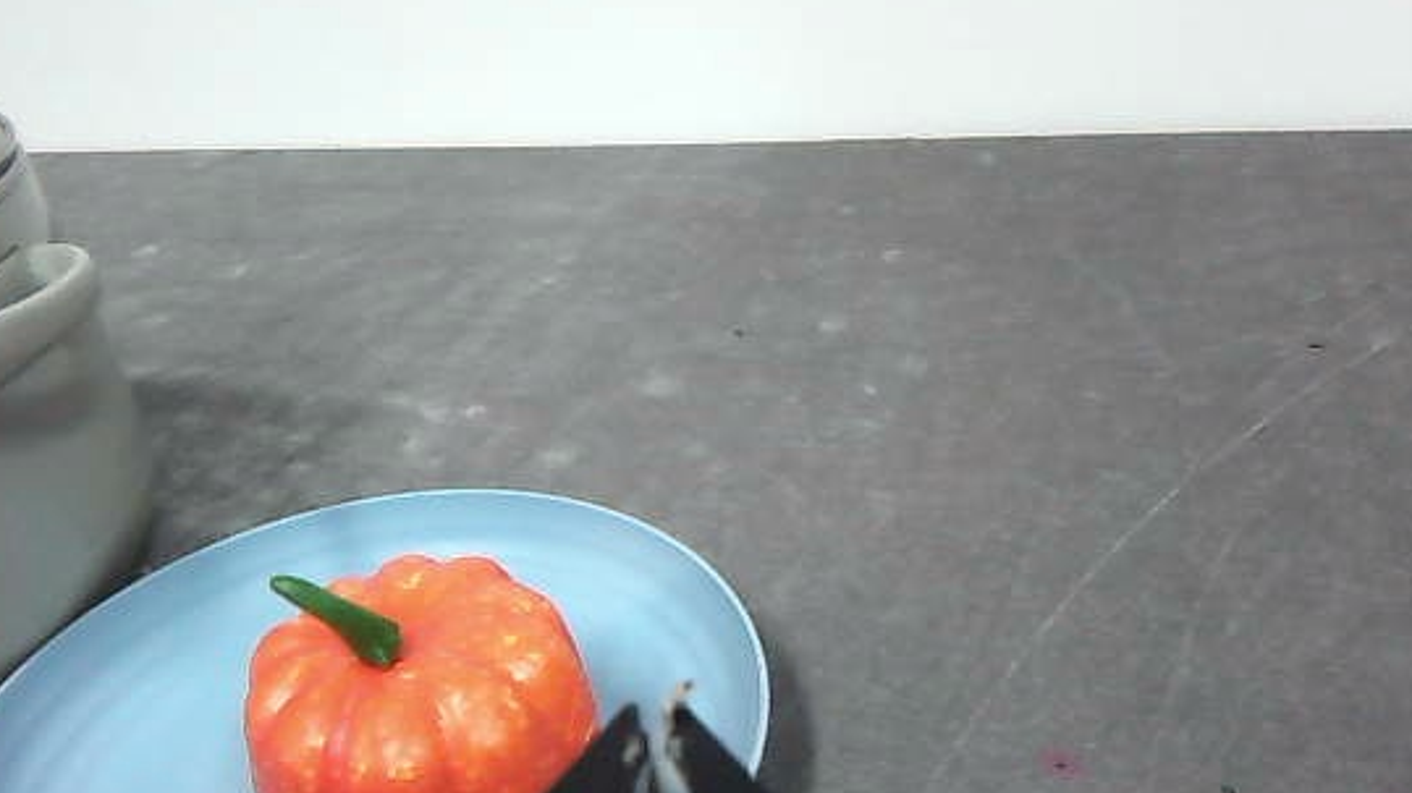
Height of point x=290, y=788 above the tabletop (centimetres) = 4.3
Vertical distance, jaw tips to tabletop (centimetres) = 12.3
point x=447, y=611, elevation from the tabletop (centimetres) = 5.8
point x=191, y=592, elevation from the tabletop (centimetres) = 2.0
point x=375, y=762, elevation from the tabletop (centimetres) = 5.0
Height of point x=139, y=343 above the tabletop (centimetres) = 0.0
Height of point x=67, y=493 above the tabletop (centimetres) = 5.9
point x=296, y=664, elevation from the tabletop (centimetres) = 5.7
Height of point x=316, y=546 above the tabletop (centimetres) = 1.9
